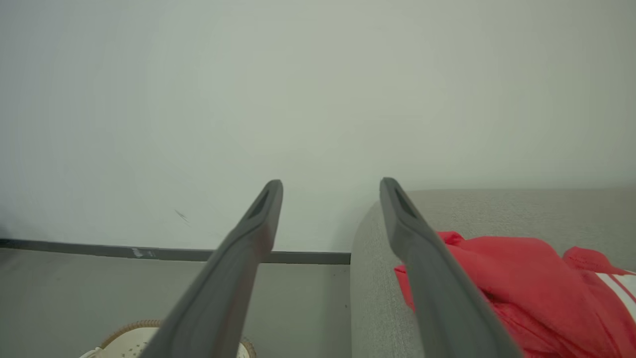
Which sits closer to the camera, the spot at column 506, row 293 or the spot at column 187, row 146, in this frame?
Pretty sure it's the spot at column 506, row 293.
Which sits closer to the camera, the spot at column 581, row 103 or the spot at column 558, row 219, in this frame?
Pretty sure it's the spot at column 558, row 219.
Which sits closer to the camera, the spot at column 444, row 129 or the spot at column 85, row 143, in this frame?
Pretty sure it's the spot at column 444, row 129.
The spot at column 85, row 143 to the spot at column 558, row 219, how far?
Roughly 0.912 metres.
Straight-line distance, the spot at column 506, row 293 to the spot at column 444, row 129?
Looks like 0.359 metres.
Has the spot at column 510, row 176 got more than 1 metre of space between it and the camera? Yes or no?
No
